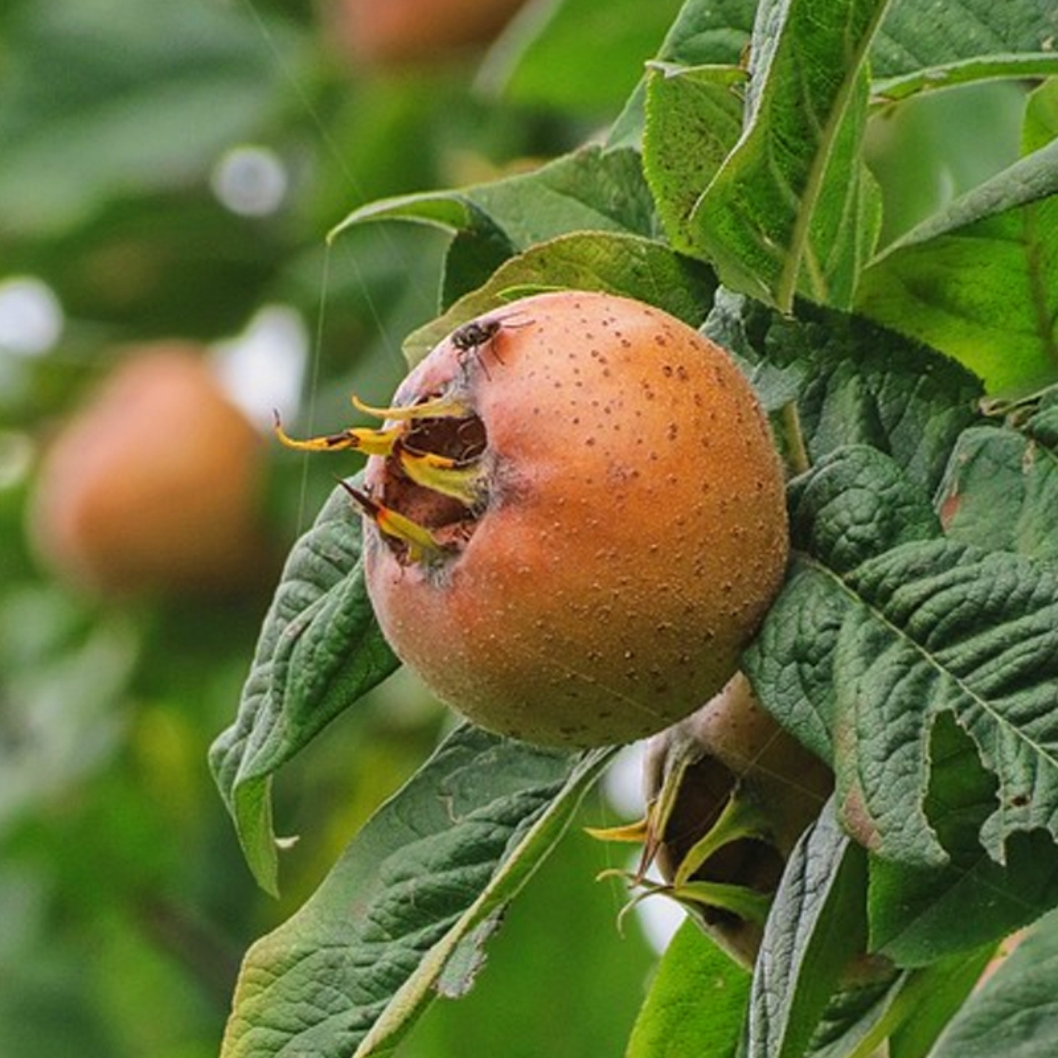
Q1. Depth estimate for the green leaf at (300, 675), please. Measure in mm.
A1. 415 mm

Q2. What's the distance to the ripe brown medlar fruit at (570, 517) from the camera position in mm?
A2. 375 mm

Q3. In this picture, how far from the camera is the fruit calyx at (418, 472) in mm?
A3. 381 mm

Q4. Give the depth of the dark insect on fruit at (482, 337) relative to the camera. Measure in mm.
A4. 385 mm

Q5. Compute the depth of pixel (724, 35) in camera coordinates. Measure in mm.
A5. 437 mm

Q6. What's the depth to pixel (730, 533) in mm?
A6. 381 mm

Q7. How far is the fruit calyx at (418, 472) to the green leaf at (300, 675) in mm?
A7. 42 mm

